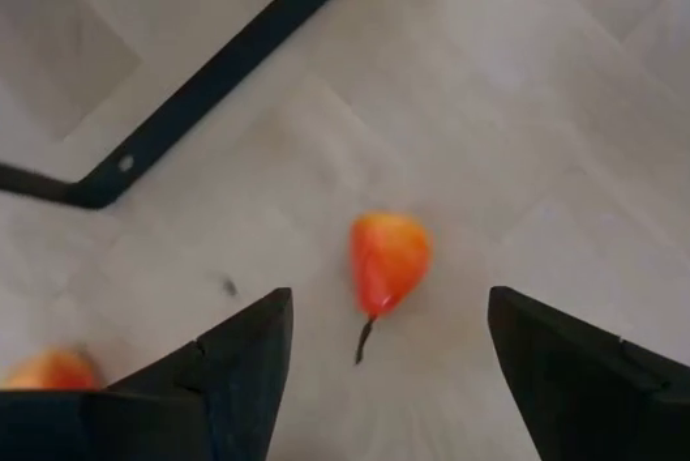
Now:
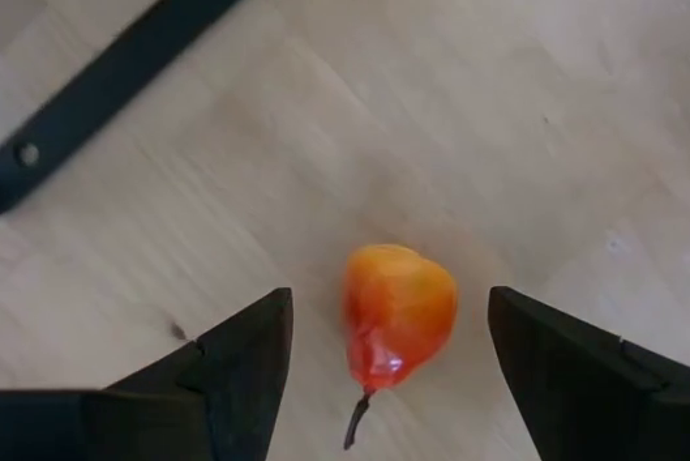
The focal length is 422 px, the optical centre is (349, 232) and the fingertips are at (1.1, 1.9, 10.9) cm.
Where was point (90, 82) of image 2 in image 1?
[170, 112]
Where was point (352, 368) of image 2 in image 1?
[359, 302]
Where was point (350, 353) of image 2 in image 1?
[357, 291]
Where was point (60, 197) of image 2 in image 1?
[148, 194]
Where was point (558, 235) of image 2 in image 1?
[503, 205]
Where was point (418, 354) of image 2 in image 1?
[405, 287]
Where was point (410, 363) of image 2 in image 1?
[400, 293]
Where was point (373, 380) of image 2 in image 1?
[375, 309]
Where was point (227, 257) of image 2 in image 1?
[268, 231]
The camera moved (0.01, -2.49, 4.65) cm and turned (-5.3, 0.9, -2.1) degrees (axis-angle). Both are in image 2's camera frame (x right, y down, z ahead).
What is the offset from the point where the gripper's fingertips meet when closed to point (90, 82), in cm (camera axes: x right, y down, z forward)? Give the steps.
In image 1: (170, 112)
Lens distortion: small
Corrected for the turn = (170, 112) rotated by (5.3, -0.9, 2.1) degrees = (162, 61)
Disparity in x = 162 - 90 = 72 px
Pixels from centre = 162 - 349 = -187 px
Depth = (focal length · move right - pixels from centre · move ahead) / disparity = (422 · 0.01 - (-187) · 4.65) / 72 = (4.22 - (-869.55)) / 72 = 873.77 / 72 = 12.1 cm
Right of the camera = (x - centre x) · depth / focal length = (90 - 349) · 12.1 / 422 = -7.4 cm
Down from the camera = (y - centre y) · depth / focal length = (82 - 232) · 12.1 / 422 = -4.3 cm
Offset = (right, down, depth) - fingertips = (-7.4, -4.3, 12.1) - (1.1, 1.9, 10.9) = (-8.5, -6.2, 1.2) cm
Between the fingers? no
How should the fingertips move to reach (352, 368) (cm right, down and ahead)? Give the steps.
In image 1: (359, 302)
Lens distortion: small
Corrected for the turn = (359, 302) rotated by (5.3, -0.9, 2.1) degrees = (350, 263)
Disparity in y = 263 - 368 = -105 px
Pixels from centre = 263 - 232 = 31 px
Depth = (focal length · move down - pixels from centre · move ahead) / disparity = (422 · (-2.49) - 31 · 4.65) / (-105) = (-1050.78 - 144.15) / (-105) = -1194.93 / (-105) = 11.4 cm
Right of the camera = (x - centre x) · depth / focal length = (352 - 349) · 11.4 / 422 = 0.1 cm
Down from the camera = (y - centre y) · depth / focal length = (368 - 232) · 11.4 / 422 = 3.7 cm
Offset = (right, down, depth) - fingertips = (0.1, 3.7, 11.4) - (1.1, 1.9, 10.9) = (-1.0, 1.8, 0.5) cm
Between the fingers? no
